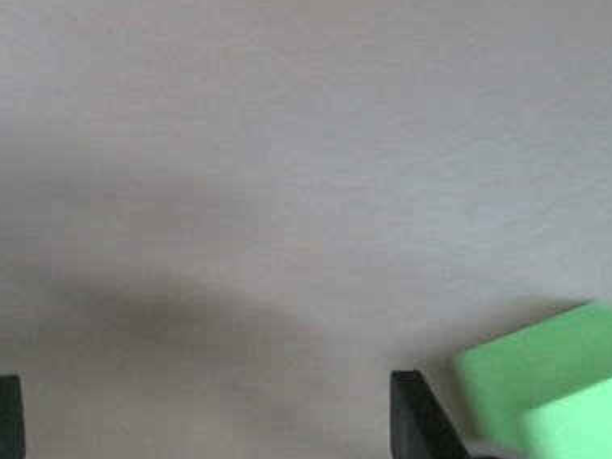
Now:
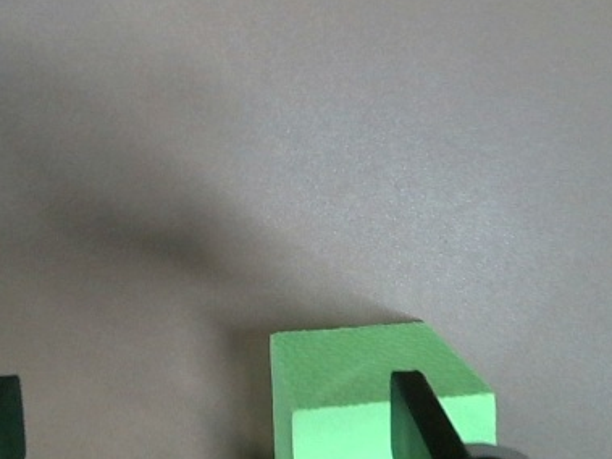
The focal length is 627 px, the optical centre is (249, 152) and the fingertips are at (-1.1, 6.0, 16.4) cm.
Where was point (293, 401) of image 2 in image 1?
[513, 406]
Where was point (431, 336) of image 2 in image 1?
out of view
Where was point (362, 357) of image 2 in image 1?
[557, 349]
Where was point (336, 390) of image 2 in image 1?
[552, 383]
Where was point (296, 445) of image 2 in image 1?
[542, 442]
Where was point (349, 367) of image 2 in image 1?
[549, 361]
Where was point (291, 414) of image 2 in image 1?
[519, 417]
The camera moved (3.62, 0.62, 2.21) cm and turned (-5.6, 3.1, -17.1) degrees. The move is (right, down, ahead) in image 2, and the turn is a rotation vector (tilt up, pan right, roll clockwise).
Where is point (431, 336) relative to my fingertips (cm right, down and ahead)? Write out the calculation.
Same point in image 1: out of view, so can't triangulate
Depth ≈ 22.2 cm
Right of the camera = (x − centre x) × depth ÷ focal length = (431 − 249) × 22.2 ÷ 627 = 6.4 cm
Down from the camera = (y − centre y) × depth ÷ focal length = (336 − 152) × 22.2 ÷ 627 = 6.5 cm
From the fingertips = (right, down, depth) − fingertips = (6.4, 6.5, 22.2) − (-1.1, 6.0, 16.4) = (7.5, 0.5, 5.8) cm
Between the fingers? no
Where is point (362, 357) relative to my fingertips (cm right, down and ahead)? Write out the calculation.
Same point in image 1: (557, 349)
Lens distortion: small
With the camera's turn undone = (557, 349) rotated by (5.6, -3.1, 17.1) degrees = (449, 353)
Shift in x = 449 − 362 = 87 px
Pixels from centre = 449 − 249 = 200 px
Depth = (focal length × move right − pixels from centre × move ahead) ÷ shift = (627 × 3.62 − 200 × 2.21) ÷ 87 = (2269.74 − 442) ÷ 87 = 1827.74 ÷ 87 = 21.0 cm
Right of the camera = (x − centre x) × depth ÷ focal length = (362 − 249) × 21.0 ÷ 627 = 3.8 cm
Down from the camera = (y − centre y) × depth ÷ focal length = (357 − 152) × 21.0 ÷ 627 = 6.9 cm
From the fingertips = (right, down, depth) − fingertips = (3.8, 6.9, 21.0) − (-1.1, 6.0, 16.4) = (4.9, 0.9, 4.6) cm
Between the fingers? no
